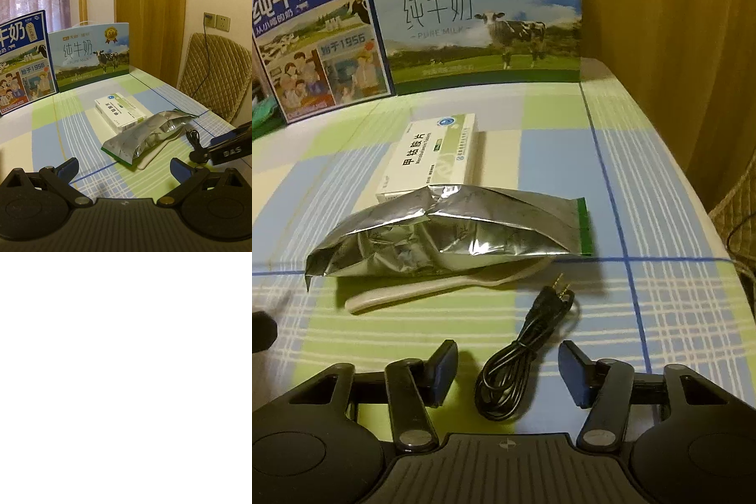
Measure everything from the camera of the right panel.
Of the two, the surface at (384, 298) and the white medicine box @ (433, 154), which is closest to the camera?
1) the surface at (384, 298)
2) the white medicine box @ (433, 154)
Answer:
1
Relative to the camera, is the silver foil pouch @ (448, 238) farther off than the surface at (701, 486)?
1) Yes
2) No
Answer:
1
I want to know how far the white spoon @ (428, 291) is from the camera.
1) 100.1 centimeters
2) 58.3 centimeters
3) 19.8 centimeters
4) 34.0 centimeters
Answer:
3
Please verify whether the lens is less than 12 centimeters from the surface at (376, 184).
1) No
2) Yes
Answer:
1
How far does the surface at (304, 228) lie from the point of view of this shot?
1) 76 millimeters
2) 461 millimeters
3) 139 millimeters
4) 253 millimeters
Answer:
4
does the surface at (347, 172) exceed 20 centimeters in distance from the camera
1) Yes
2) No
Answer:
1
